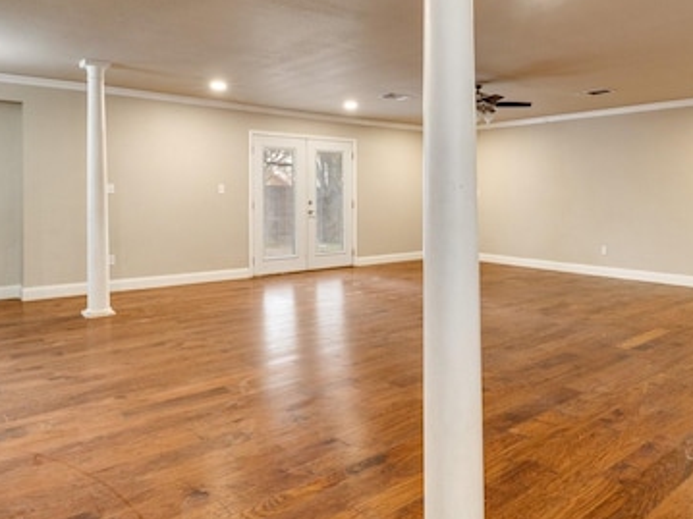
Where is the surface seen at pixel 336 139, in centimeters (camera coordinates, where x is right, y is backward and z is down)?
(-14, -873, -198)

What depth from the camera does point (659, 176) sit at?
23.6ft

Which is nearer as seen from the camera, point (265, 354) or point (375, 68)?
point (265, 354)

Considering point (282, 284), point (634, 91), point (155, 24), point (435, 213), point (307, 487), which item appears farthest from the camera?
point (282, 284)

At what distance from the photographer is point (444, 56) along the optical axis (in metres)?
1.65

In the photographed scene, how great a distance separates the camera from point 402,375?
381cm

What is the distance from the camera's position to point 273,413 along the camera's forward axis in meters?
3.24

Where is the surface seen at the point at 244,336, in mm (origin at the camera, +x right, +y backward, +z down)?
(-874, -4878, 647)

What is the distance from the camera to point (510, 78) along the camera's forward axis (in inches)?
224

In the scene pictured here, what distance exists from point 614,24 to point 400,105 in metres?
3.90

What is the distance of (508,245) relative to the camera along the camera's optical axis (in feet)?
30.3

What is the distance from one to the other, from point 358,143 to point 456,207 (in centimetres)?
754

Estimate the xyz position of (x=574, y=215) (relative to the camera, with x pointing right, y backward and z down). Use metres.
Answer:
(3.57, -8.24, -0.71)

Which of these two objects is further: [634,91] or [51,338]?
[634,91]

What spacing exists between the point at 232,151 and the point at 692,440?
6.50 m

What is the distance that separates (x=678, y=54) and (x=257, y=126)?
5.46 metres

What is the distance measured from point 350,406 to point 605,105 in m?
6.18

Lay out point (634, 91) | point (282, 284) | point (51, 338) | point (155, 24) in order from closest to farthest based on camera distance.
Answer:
1. point (155, 24)
2. point (51, 338)
3. point (634, 91)
4. point (282, 284)

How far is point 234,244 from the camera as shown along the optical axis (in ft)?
25.9

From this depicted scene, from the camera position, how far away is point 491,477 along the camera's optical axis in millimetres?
2489

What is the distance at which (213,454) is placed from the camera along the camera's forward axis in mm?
2787

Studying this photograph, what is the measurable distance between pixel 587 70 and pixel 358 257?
4929 millimetres

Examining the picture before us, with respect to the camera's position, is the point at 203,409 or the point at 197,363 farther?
the point at 197,363
